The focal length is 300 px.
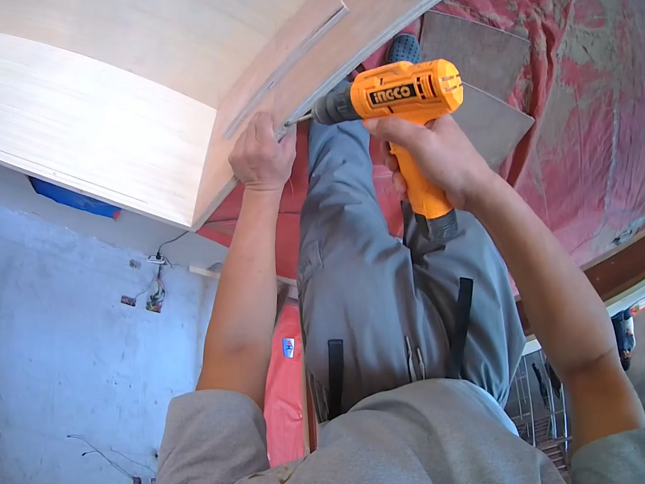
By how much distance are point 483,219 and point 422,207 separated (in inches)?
2.79

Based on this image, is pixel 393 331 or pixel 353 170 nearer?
pixel 393 331

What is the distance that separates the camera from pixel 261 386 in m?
0.326

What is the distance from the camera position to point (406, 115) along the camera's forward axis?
0.278 m

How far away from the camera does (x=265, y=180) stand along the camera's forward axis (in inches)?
17.87

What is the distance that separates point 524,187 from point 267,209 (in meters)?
1.432

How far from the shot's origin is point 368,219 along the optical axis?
1.880 ft

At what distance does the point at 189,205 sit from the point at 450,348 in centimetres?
62.1

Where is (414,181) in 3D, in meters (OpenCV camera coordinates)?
(0.100, -0.066, 0.308)

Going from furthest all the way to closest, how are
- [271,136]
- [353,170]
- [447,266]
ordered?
[353,170]
[447,266]
[271,136]

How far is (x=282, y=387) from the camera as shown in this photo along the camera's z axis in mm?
1945

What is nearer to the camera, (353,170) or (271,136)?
(271,136)

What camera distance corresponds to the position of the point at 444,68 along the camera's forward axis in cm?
21.5

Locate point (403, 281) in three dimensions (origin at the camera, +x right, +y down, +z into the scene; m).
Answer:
(0.141, 0.067, 0.495)

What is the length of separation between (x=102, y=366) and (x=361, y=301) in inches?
56.73

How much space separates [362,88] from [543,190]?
1.629 metres

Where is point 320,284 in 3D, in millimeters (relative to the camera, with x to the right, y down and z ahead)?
(-4, 76, 527)

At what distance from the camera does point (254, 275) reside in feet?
1.339

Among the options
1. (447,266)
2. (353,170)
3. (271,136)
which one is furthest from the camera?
(353,170)

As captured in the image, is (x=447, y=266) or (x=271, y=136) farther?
(x=447, y=266)

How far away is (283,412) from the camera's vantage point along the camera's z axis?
1839 mm

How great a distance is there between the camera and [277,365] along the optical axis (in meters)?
1.983

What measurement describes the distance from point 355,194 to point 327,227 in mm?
111
